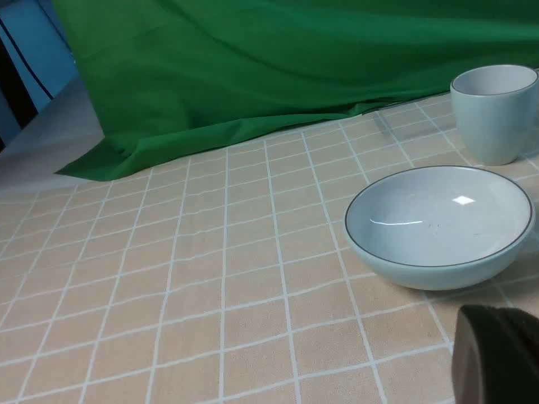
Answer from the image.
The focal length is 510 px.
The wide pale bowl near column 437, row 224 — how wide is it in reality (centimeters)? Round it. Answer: 12 cm
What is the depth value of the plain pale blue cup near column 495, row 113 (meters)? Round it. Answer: 0.43 m
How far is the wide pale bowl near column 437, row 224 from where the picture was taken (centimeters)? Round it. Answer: 40 cm
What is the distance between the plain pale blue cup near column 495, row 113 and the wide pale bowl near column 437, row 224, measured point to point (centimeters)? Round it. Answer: 11 cm
